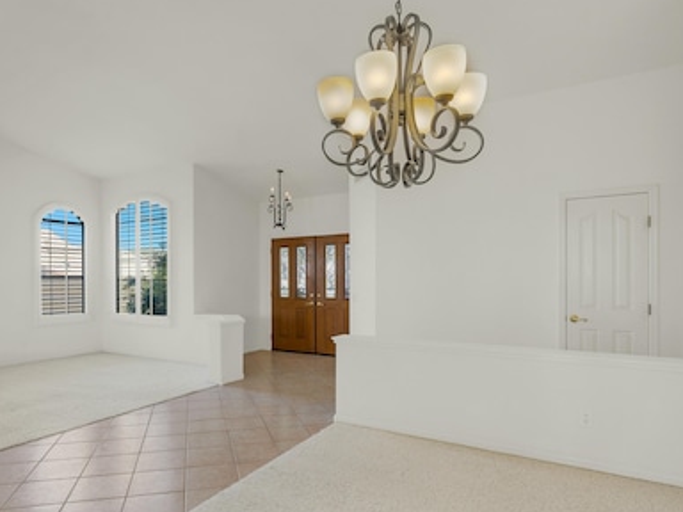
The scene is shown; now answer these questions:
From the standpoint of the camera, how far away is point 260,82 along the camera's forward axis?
4.46 meters

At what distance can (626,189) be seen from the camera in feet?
13.4

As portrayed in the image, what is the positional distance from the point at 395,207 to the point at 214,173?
3267 millimetres

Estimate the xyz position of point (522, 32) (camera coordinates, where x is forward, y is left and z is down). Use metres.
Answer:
(3.67, -1.36, -1.71)

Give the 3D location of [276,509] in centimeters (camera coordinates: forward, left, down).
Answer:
(233, 38, 143)

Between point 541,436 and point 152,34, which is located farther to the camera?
point 152,34

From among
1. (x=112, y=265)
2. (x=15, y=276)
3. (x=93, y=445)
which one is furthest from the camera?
(x=112, y=265)

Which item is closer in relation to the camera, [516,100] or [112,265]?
[516,100]

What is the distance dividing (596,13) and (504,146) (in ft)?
4.21

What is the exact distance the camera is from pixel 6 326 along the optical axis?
18.7ft

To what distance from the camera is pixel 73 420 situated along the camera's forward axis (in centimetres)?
363

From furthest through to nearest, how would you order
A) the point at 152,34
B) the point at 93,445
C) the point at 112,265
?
the point at 112,265, the point at 152,34, the point at 93,445

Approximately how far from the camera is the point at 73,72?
14.2 ft

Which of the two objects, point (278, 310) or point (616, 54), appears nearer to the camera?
point (616, 54)

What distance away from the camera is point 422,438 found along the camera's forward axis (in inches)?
139

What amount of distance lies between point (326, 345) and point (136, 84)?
15.8ft

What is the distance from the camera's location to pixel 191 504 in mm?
2372

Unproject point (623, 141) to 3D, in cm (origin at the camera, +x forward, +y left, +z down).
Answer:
(412, -238, -96)

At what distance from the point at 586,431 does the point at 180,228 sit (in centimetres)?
552

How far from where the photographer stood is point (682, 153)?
13.0 ft

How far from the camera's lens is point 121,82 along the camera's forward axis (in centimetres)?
449

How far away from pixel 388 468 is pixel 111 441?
2.19 meters

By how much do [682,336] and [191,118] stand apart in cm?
532
